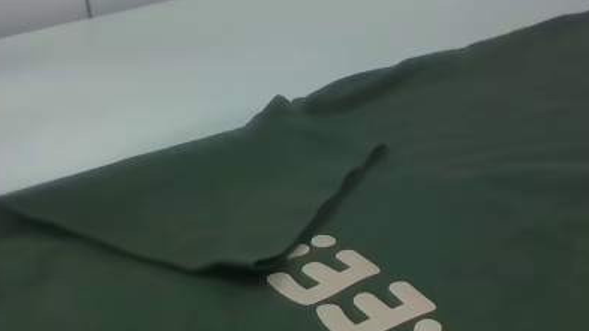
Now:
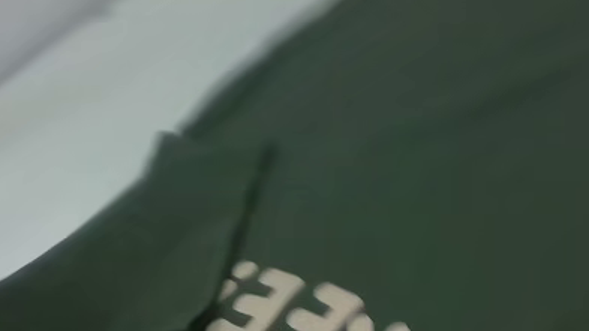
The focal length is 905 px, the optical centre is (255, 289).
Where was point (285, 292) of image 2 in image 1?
[359, 274]
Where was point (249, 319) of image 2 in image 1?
[314, 284]
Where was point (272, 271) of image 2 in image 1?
[351, 252]
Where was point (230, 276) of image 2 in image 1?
[306, 241]
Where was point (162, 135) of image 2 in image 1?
[280, 100]
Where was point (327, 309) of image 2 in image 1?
[398, 303]
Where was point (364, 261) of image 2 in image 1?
[450, 277]
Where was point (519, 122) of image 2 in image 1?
out of view
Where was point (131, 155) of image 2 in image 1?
[239, 109]
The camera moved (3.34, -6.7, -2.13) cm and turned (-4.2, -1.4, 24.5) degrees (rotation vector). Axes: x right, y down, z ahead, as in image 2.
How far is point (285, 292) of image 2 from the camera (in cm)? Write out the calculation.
Same point in image 1: (359, 274)
Lens distortion: small
Without the rotation = (359, 274) rotated by (4.2, 1.4, -24.5) degrees = (352, 162)
Shift in y = 162 - 292 = -130 px
Pixels from centre = 162 - 289 = -127 px
Depth = (focal length × move down - pixels from centre × move ahead) / shift = (905 × (-6.7) - (-127) × (-2.13)) / (-130) = (-6063.5 - 270.51) / (-130) = -6334.01 / (-130) = 48.7 cm
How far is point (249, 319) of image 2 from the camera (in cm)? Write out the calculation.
Same point in image 1: (314, 284)
Lens distortion: small
Without the rotation = (314, 284) rotated by (4.2, 1.4, -24.5) degrees = (314, 191)
Shift in y = 191 - 319 = -128 px
Pixels from centre = 191 - 289 = -98 px
Depth = (focal length × move down - pixels from centre × move ahead) / shift = (905 × (-6.7) - (-98) × (-2.13)) / (-128) = (-6063.5 - 208.74) / (-128) = -6272.24 / (-128) = 49.0 cm
